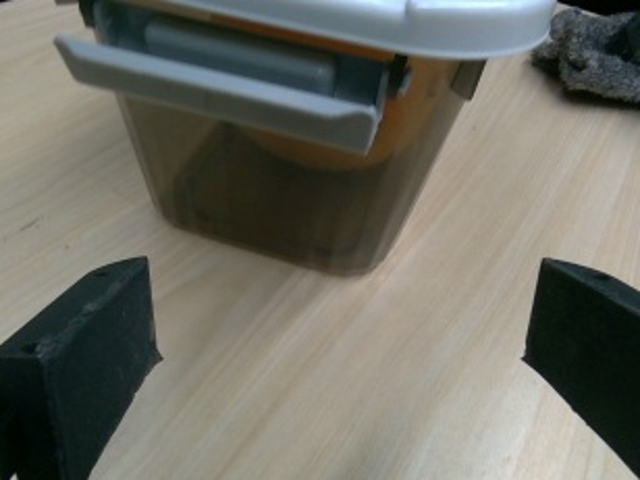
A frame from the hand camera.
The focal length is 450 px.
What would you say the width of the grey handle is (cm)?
1.2cm

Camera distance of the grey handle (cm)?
11.3cm

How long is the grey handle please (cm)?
8.8cm

